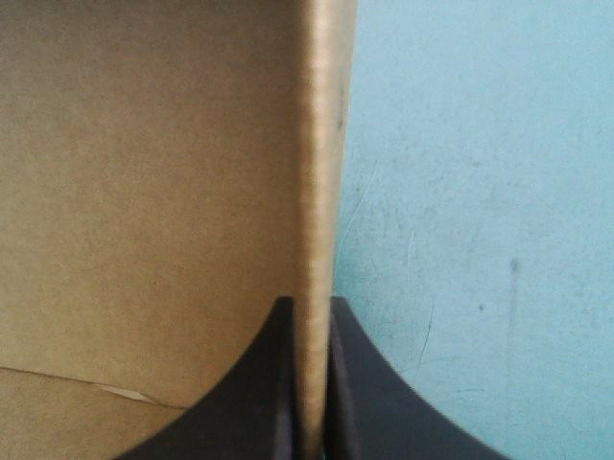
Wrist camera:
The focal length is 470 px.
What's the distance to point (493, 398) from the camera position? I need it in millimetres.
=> 313mm
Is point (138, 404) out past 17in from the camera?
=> No
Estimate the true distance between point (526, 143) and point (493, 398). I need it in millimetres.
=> 179mm
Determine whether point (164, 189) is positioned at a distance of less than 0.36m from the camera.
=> Yes
